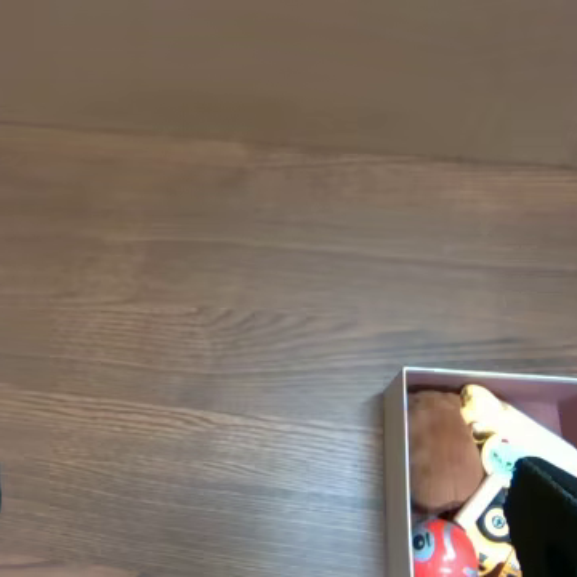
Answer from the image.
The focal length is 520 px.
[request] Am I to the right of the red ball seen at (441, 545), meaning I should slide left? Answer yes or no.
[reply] No.
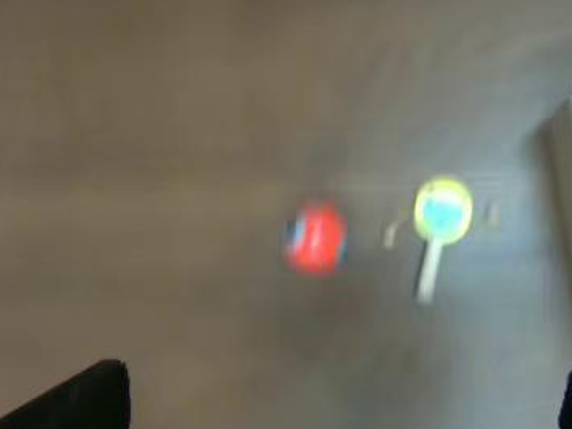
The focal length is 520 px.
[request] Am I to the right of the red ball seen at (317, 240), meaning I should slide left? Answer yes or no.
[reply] Yes.
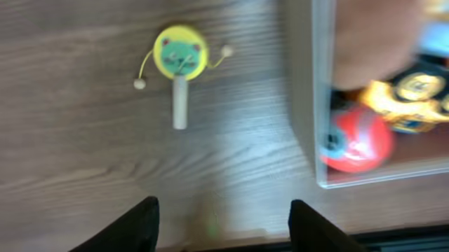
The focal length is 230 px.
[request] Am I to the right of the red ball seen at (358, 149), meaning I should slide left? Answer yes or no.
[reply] No.
